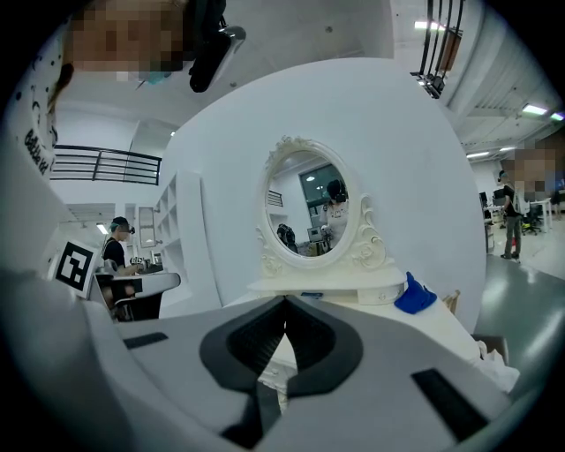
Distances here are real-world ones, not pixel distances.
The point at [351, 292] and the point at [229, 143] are 135.7 cm apart.
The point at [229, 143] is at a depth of 98.6 cm.
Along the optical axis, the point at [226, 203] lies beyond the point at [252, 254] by 13.3 cm.
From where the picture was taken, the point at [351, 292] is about 51.7 cm away.
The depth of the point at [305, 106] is 63.1 cm.
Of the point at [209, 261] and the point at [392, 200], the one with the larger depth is the point at [209, 261].
